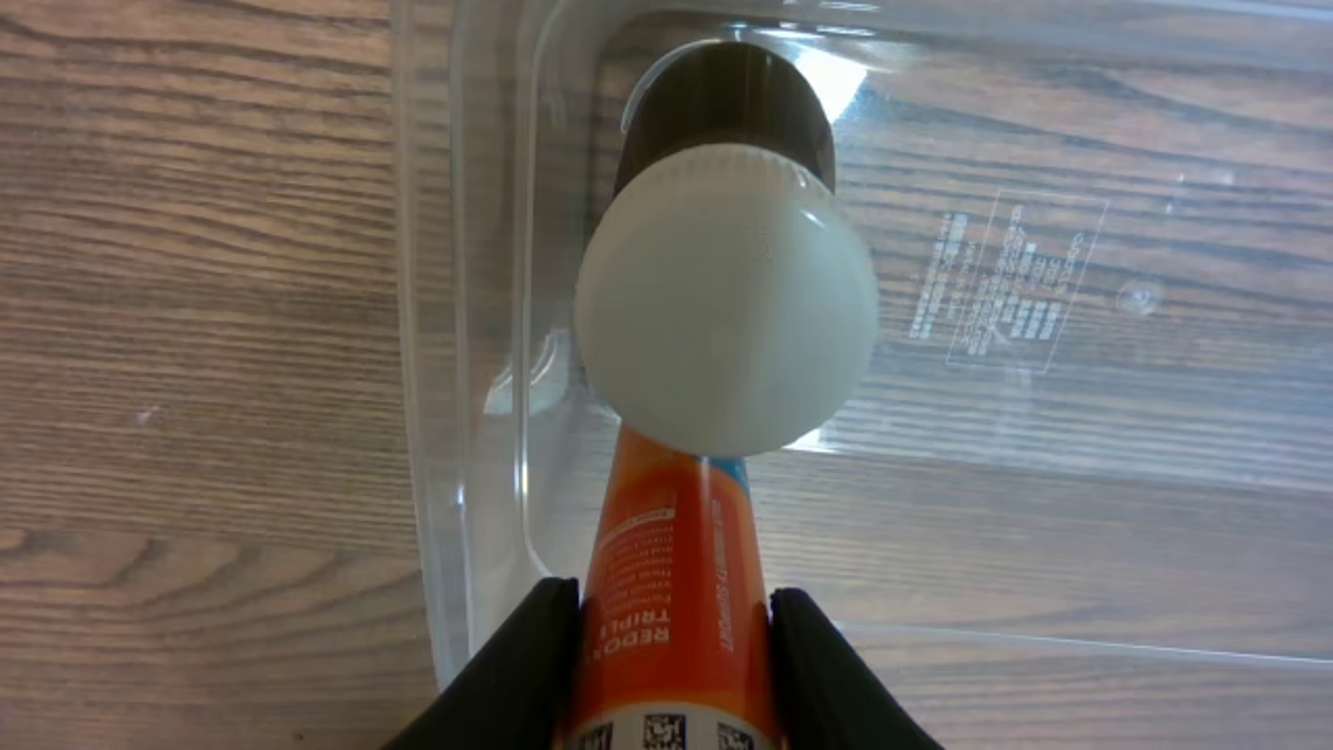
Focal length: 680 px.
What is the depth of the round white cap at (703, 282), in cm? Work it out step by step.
True span ≈ 2.9 cm
Edges: (617, 196), (832, 411)
Apparent span = √((832 - 617)² + (411 - 196)²) = 304 px
Depth = focal length · true span / apparent span = 680 · 2.9 / 304 = 6.5 cm
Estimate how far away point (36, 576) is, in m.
0.227
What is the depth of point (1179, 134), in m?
0.165
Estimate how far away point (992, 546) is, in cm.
22.1
